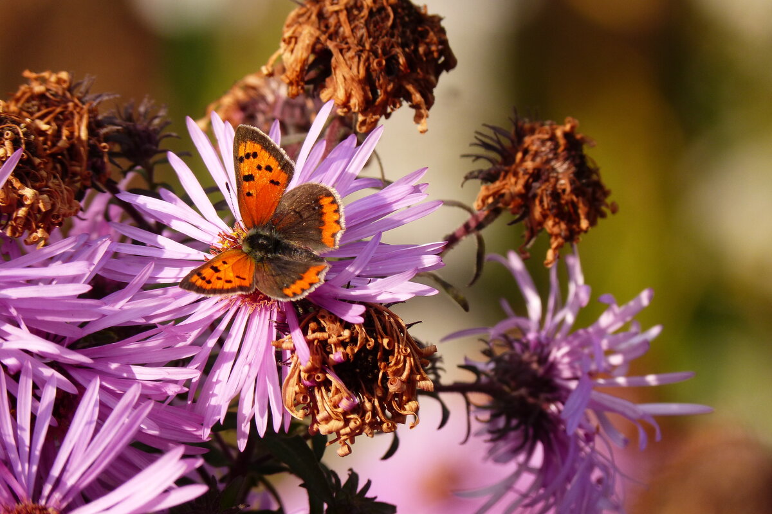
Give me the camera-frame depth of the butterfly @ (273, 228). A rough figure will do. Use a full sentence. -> Measured from the camera, the butterfly @ (273, 228) is 13 cm away.
